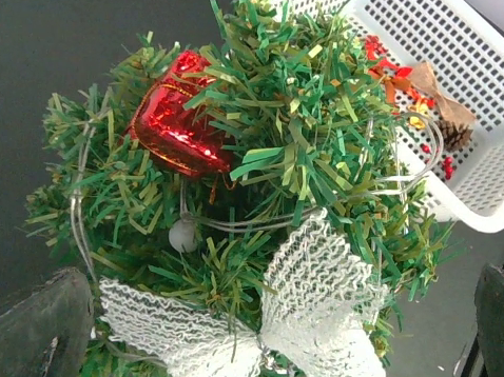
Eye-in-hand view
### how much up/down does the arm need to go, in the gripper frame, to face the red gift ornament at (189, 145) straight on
up by 1cm

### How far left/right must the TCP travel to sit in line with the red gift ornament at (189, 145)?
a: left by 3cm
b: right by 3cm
a

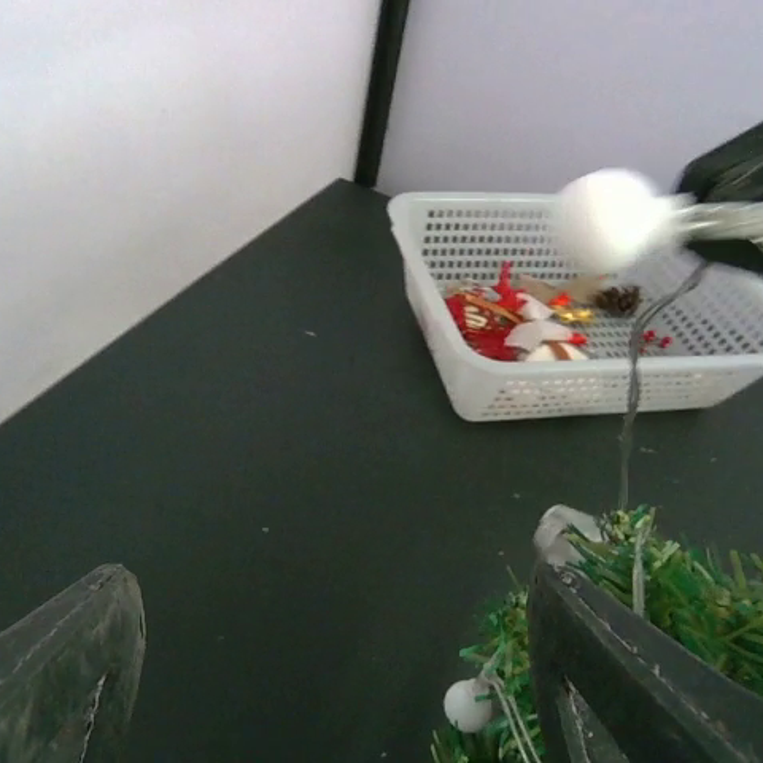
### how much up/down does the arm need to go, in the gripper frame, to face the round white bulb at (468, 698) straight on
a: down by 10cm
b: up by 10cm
a

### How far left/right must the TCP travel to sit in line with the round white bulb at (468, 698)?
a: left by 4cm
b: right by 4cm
b

